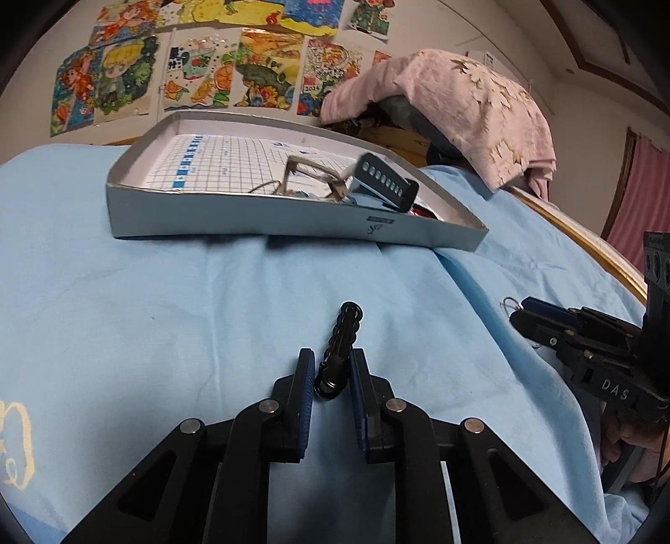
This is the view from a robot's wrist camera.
Question: What's the camera's distance to the point at (193, 379) in cm?
Answer: Around 8.9 cm.

Question: Camera-to-point at (463, 415) range in cm?
Answer: Approximately 8.9 cm.

Question: I want to know how far the point at (380, 117) is from the camera. Measure in cm.
Answer: It's roughly 72.0 cm from the lens.

Question: How far into the scene is the point at (310, 326), counting from the camera in cm?
Answer: Roughly 12.9 cm from the viewpoint.

Question: Has the point at (344, 139) got more than 30 cm of space between it and the camera?
Answer: Yes.

Question: Give the depth of the point at (472, 233) relative to the camera. Measure in cm.
Answer: Depth: 23.1 cm.

Question: please estimate depth for the point at (353, 332)
Measure in cm.
Answer: That's 12.5 cm.

Question: how far away is the point at (193, 379) from the point at (463, 415)
Measure in cm.
Answer: Just about 11.2 cm.

